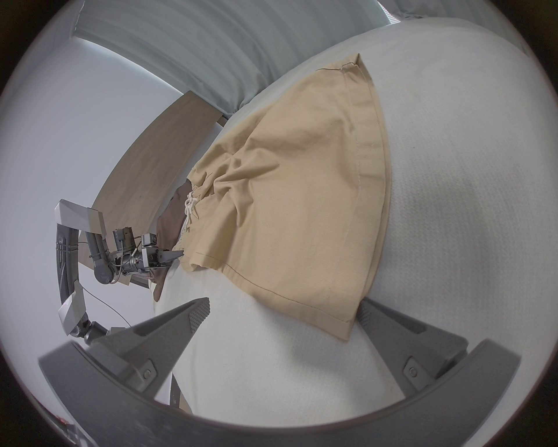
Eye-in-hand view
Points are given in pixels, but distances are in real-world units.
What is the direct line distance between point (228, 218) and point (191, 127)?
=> About 1.218 metres
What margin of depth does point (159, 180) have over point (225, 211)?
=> About 0.599 metres
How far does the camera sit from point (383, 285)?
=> About 0.067 metres
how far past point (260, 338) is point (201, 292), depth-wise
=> About 0.094 metres
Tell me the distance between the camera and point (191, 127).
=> About 0.943 metres
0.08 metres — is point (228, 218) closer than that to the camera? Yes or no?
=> No
